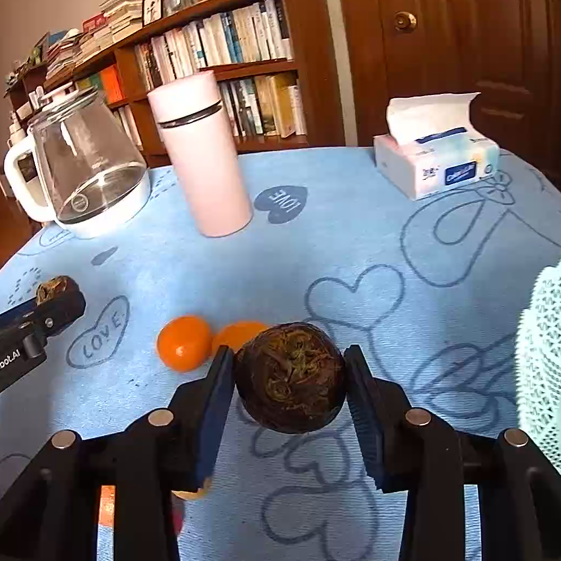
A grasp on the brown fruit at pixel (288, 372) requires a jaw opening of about 37 mm.
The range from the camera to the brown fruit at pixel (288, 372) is 105 mm.
